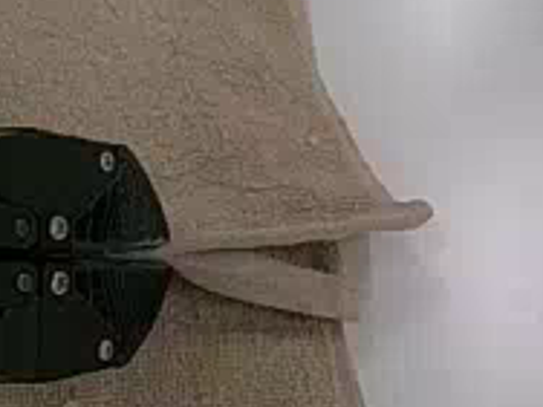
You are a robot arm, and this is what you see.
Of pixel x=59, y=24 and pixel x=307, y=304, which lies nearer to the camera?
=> Pixel x=307, y=304
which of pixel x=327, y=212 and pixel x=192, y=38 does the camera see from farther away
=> Pixel x=192, y=38
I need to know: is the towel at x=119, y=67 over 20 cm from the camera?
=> Yep
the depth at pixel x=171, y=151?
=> 25.7 cm
